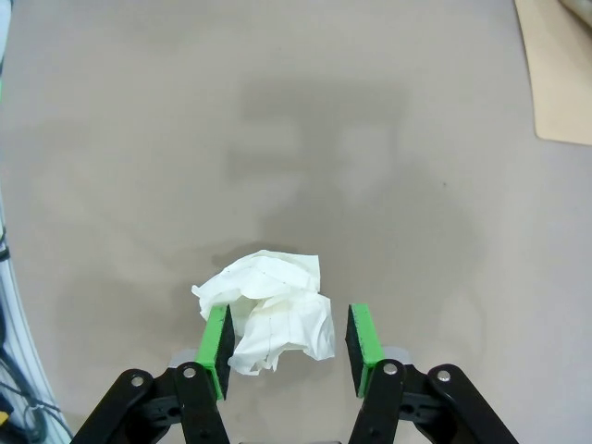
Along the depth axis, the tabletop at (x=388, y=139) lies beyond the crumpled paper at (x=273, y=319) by 2.7 cm.
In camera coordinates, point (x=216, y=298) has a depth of 13.4 cm.
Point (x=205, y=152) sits 15.7 cm from the camera.
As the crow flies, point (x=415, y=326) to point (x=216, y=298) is 10.6 cm.
